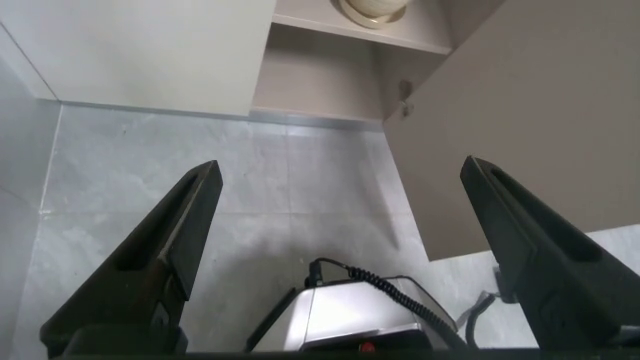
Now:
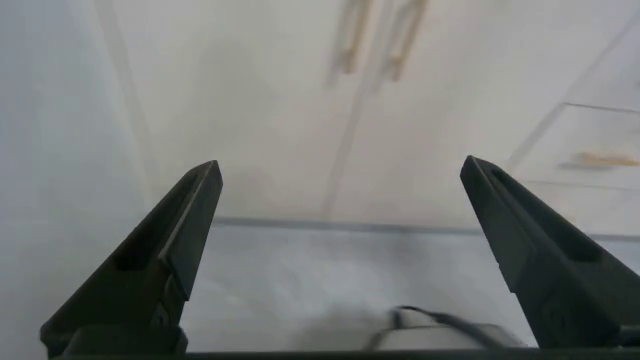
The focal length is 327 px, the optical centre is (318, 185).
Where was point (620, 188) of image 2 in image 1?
hidden
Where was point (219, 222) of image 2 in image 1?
[127, 107]
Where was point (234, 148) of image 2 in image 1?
[119, 27]
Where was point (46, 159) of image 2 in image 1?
out of view
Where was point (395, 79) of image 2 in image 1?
out of view
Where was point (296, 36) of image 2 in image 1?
out of view
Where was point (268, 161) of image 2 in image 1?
[168, 46]
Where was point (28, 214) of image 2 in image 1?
out of view
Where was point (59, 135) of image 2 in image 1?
out of view
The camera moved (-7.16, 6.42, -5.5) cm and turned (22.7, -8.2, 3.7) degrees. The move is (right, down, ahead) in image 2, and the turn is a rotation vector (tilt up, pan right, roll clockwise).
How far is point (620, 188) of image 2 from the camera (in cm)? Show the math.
Match in image 1: hidden, so can't triangulate
Depth by eye ~ 86.7 cm
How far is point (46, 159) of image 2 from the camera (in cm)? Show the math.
Match in image 1: out of view, so can't triangulate
Depth by eye ~ 41.1 cm
